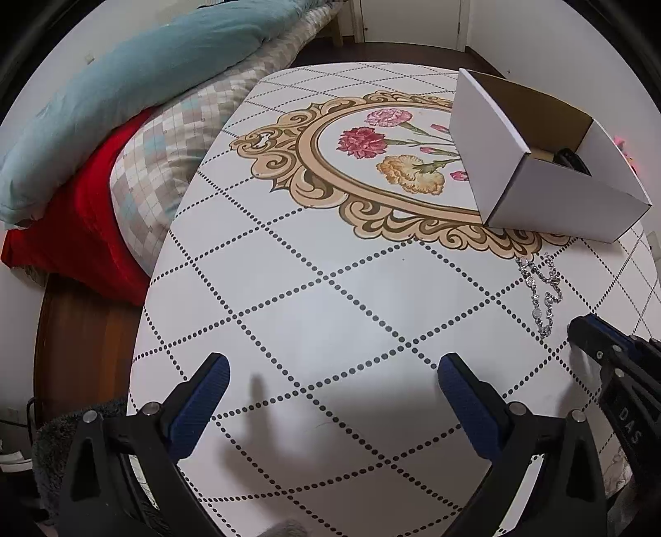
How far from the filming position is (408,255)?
15.5cm

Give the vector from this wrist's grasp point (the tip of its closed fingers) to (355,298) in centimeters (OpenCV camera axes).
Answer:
(1.4, -2.4, 1.8)

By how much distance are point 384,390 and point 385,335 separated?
1.23 inches

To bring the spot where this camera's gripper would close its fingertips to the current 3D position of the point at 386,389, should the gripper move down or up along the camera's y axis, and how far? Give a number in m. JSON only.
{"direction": "down", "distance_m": 0.024}

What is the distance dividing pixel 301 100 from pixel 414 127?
0.460 feet

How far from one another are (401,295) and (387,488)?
0.380 feet

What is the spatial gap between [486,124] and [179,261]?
0.246 meters

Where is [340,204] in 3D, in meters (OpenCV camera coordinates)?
(0.006, -0.054, 0.175)

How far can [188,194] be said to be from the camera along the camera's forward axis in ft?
0.670

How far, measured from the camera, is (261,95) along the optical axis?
10.49 inches

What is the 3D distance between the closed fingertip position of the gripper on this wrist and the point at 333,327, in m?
0.015

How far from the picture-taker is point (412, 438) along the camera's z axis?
11.4cm

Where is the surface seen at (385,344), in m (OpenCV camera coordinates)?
(0.030, 0.036, 0.136)

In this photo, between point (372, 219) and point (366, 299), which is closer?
point (366, 299)

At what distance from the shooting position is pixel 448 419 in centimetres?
11.5

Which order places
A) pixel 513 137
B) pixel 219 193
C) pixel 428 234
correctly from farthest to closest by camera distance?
pixel 219 193
pixel 428 234
pixel 513 137

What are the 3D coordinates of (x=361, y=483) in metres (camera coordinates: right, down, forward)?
(0.016, 0.113, 0.107)

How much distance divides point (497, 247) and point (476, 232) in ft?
0.061

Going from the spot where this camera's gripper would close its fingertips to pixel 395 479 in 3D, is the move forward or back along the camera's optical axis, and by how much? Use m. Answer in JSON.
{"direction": "back", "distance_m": 0.025}

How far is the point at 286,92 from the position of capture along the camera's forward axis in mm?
260

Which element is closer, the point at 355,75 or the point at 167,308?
the point at 167,308

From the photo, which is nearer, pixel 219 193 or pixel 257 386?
pixel 257 386

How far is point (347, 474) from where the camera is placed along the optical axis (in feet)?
0.362

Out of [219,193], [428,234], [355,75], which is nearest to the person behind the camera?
[428,234]

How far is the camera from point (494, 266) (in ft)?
0.472

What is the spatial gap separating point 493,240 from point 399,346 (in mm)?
101

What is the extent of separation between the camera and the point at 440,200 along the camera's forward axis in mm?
167
